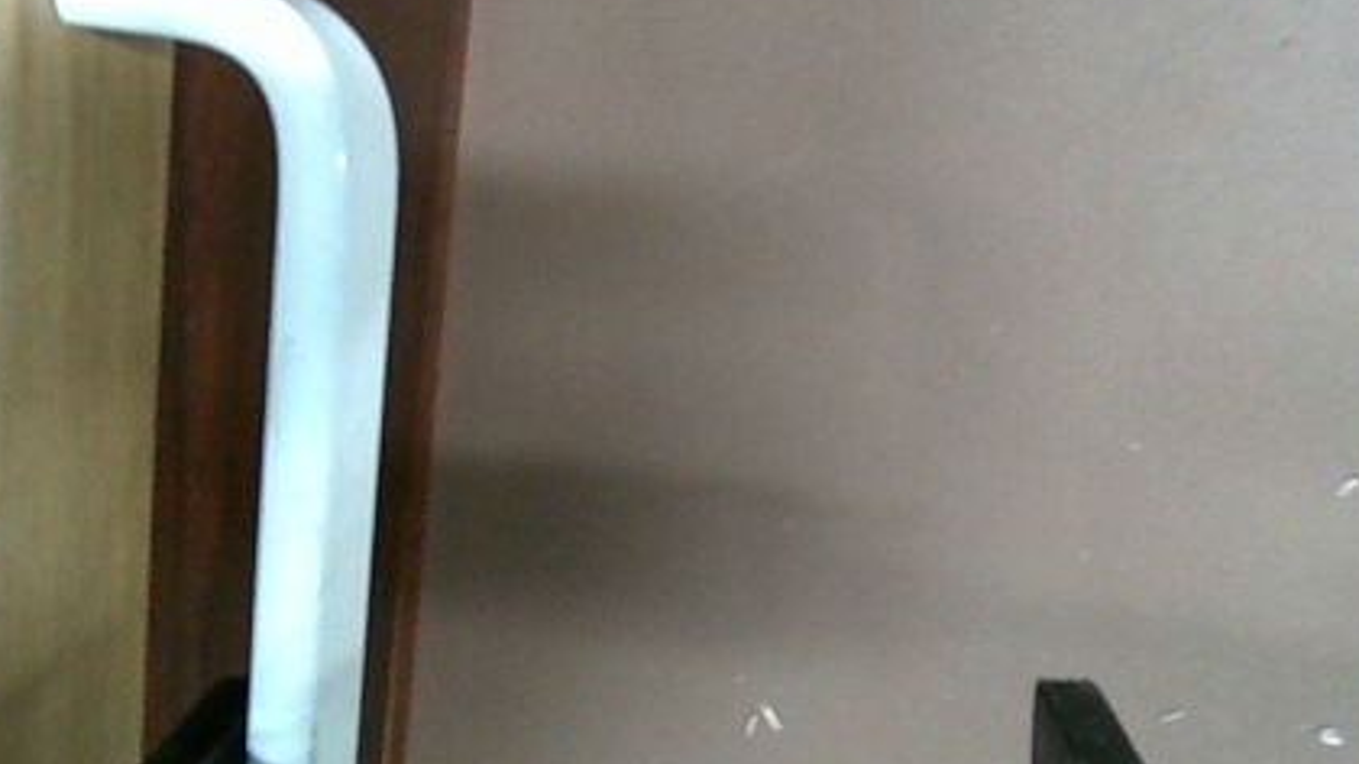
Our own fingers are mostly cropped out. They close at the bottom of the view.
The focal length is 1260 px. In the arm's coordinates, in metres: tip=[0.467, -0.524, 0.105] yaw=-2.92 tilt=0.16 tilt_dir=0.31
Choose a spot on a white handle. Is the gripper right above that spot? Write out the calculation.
White handle: at (302, 56)
Going straight down, the gripper lands at: (778, 498)
Gap right in the picture ≈ -0.026 m
Gap up in the picture ≈ 0.088 m
Picture right, in the arm's axes = (cos(yaw), sin(yaw)) = (cos(-2.92), sin(-2.92)) = (-0.976, -0.220)
Picture up, in the arm's axes = (-sin(yaw), cos(yaw)) = (0.220, -0.976)
Move = gap right × picture right + gap up × picture up = -0.026 × (-0.976, -0.220) + 0.088 × (0.220, -0.976) = (0.045, -0.080) m
Goal = tip + move = (0.467, -0.524) + (0.045, -0.080) = (0.512, -0.604) m
Distance to move = √(0.045² + (-0.080)²) = 0.092 m
Lined up (within 0.02 m)? 0.092 ≥ 0.02, so no
